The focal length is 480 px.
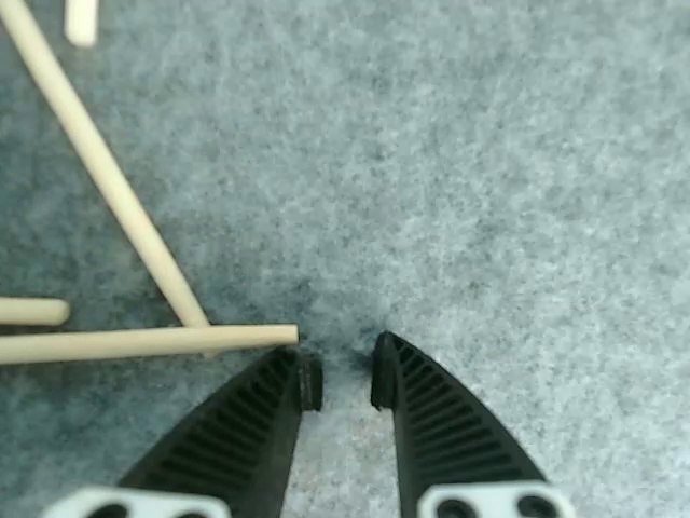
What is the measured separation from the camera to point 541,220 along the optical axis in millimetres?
117

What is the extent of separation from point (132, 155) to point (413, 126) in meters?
0.063

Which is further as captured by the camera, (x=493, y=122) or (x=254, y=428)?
(x=493, y=122)

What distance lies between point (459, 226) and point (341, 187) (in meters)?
0.030

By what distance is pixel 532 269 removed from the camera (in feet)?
0.389

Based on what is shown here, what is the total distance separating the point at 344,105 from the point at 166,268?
5.4cm

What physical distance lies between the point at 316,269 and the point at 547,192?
58 millimetres

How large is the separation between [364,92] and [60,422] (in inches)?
4.04

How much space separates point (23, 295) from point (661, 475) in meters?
0.162

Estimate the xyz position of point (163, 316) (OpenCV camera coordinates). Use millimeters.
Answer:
(-44, 13, 112)

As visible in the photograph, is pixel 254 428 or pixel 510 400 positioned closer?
pixel 254 428

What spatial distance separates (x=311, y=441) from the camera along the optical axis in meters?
0.119

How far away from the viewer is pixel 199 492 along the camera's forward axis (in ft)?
0.255

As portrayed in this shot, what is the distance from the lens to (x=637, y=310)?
0.122m

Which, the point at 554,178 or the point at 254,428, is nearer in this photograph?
the point at 254,428

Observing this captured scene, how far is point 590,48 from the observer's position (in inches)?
4.52

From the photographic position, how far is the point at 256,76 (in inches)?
4.28

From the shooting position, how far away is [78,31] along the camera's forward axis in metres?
0.101

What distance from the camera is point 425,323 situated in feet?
0.389

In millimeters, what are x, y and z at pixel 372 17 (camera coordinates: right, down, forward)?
(4, -54, 110)

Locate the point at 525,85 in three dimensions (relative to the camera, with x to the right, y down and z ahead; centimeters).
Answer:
(4.0, -4.1, 11.4)
